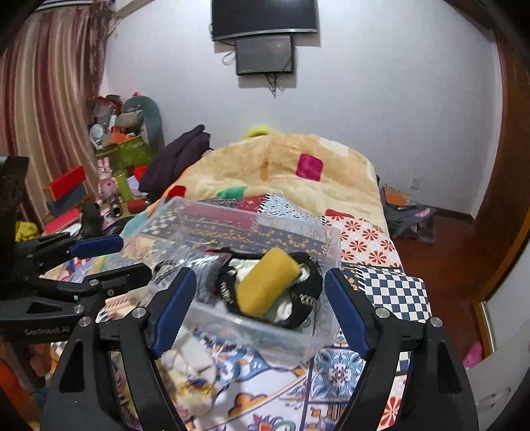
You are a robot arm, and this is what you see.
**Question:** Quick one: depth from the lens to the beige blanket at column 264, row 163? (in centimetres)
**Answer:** around 66.9 cm

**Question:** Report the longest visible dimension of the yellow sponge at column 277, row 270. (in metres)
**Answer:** around 0.067 m

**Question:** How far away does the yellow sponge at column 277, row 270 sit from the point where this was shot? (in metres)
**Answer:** around 0.174 m

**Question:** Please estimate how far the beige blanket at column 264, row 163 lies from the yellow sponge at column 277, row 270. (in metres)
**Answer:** around 0.546 m

